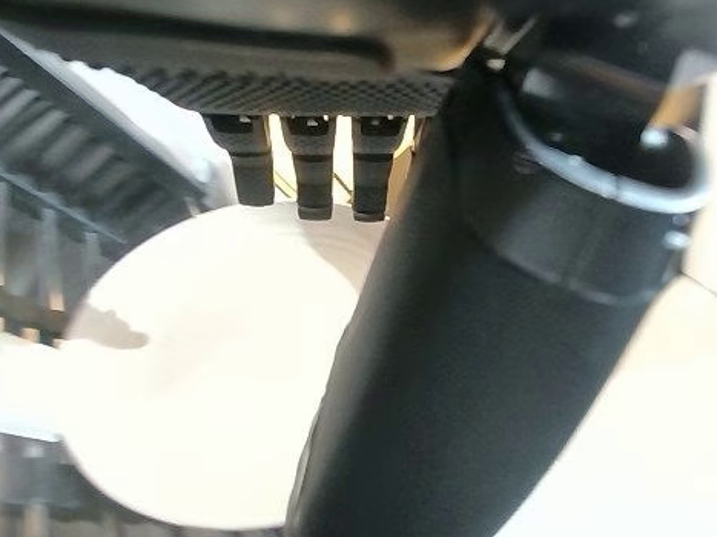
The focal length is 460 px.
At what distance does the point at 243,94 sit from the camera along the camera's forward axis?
68mm

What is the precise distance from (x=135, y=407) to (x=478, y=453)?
204mm

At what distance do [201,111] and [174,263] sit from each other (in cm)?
21.2

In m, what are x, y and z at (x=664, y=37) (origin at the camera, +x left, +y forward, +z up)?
(-0.032, 0.048, 0.024)

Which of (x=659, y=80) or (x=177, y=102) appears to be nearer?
(x=659, y=80)

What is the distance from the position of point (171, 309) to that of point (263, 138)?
0.166 meters

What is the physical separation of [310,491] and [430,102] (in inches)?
2.50

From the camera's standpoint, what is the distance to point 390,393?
0.060m

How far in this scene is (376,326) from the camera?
0.061 m

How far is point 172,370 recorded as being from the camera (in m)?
0.238

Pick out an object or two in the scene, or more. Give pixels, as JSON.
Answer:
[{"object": "plate", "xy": [189, 393]}]

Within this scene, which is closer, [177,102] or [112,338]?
[177,102]

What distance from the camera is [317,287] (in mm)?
279

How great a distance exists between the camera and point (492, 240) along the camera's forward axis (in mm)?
48

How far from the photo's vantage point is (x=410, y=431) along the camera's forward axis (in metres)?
0.061

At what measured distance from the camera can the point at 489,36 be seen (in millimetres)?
51

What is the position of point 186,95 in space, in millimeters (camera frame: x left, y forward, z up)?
(26, 69, 25)

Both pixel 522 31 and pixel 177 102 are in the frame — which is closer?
pixel 522 31
